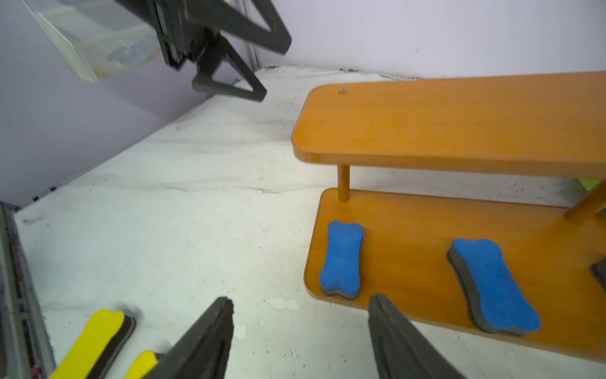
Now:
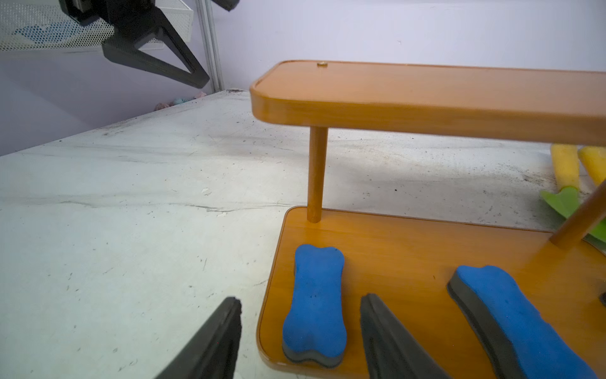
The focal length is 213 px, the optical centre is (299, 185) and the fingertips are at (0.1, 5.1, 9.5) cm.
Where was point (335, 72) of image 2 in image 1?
[353, 101]
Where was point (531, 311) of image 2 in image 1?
[505, 274]
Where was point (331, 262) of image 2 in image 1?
[353, 234]
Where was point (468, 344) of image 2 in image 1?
[452, 293]
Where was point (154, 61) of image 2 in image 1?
[227, 88]
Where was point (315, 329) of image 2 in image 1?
[340, 278]
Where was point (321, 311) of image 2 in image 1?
[345, 267]
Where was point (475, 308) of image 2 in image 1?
[462, 269]
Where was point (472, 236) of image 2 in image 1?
[483, 212]
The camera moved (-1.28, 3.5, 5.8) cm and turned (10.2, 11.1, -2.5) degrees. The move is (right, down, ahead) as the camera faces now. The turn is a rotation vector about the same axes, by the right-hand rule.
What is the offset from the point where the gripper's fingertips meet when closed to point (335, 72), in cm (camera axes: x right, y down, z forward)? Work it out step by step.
Match in image 1: (353, 101)
Lens distortion: small
Without the rotation = (353, 101) rotated by (-10.2, -11.1, 2.5) degrees = (311, 146)
Parallax in y = 146 - 72 = 74 px
Pixels from centre = 146 - 185 = -39 px
Depth = (focal length × move down - pixels from centre × move ahead) / parallax = (213 × 3.5 - (-39) × 5.8) / 74 = (745.5 - (-226.2)) / 74 = 971.7 / 74 = 13.1 cm
Right of the camera ≈ 2.2 cm
Down from the camera ≈ -6.5 cm
From the fingertips = (right, down, depth) - fingertips = (2.2, -6.5, 13.1) - (0.1, 5.1, 9.5) = (2.1, -11.6, 3.6) cm
Between the fingers? no
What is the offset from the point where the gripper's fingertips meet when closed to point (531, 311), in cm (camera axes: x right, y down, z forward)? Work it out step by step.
Match in image 1: (505, 274)
Lens distortion: small
Without the rotation = (505, 274) rotated by (-10.2, -11.1, 2.5) degrees = (446, 312)
Parallax in x = 446 - 531 = -85 px
Pixels from centre = 446 - 299 = 147 px
Depth = (focal length × move right - pixels from centre × move ahead) / parallax = (213 × (-1.28) - 147 × 5.8) / (-85) = (-272.64 - 852.6) / (-85) = -1125.24 / (-85) = 13.2 cm
Right of the camera ≈ 14.5 cm
Down from the camera ≈ 7.3 cm
From the fingertips = (right, down, depth) - fingertips = (14.5, 7.3, 13.2) - (0.1, 5.1, 9.5) = (14.4, 2.2, 3.7) cm
Between the fingers? no
